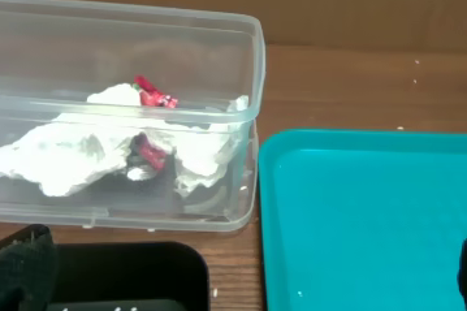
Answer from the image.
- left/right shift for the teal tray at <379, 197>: right 100 mm
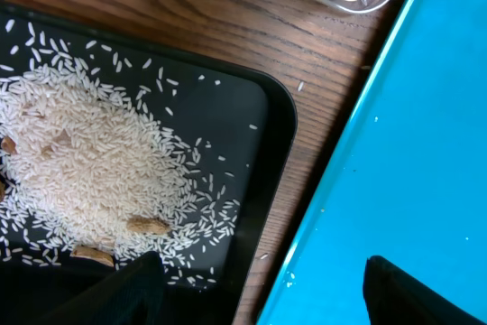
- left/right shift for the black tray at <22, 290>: left 171 mm
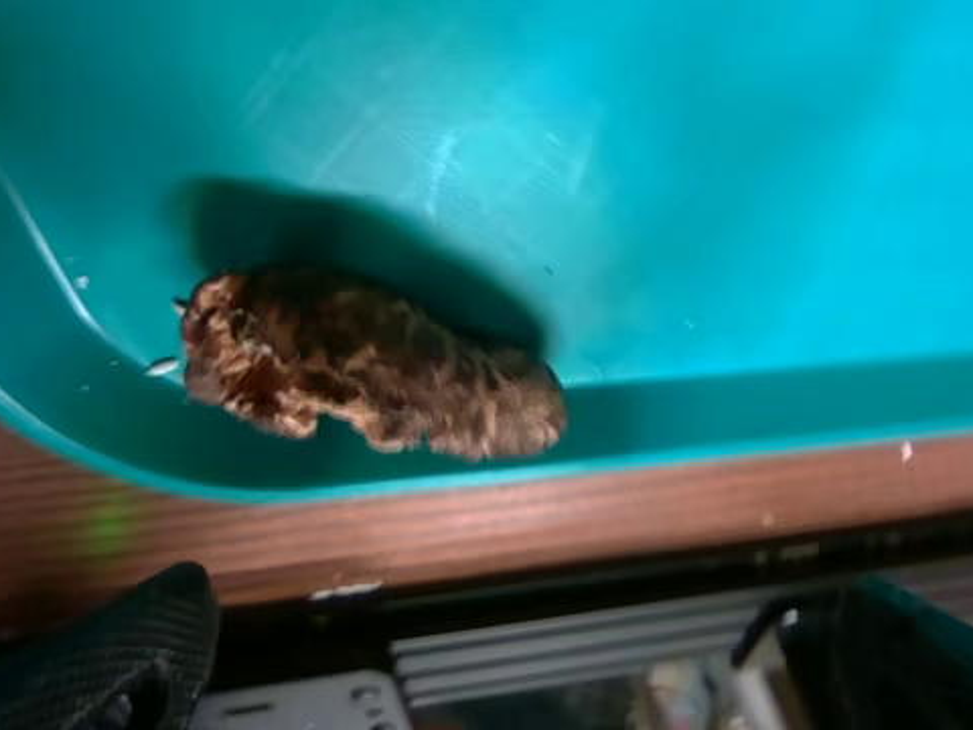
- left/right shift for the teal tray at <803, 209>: right 54 mm
